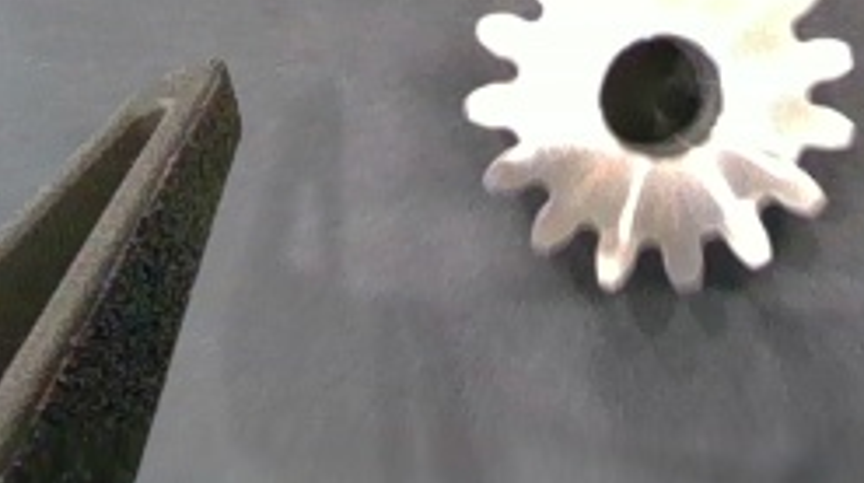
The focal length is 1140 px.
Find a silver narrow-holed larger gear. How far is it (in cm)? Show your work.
Position in the image: (659, 113)
Opposite edges: (470, 96), (806, 96)
Size in pixels = 806 - 470 = 336 px
True size: about 4.2 cm
Depth = focal length * true size / size in pixels = 1140 * 4.2 / 336 = 14.2 cm
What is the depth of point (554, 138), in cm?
14.3
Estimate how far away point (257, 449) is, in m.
0.177
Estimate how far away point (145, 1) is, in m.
0.171
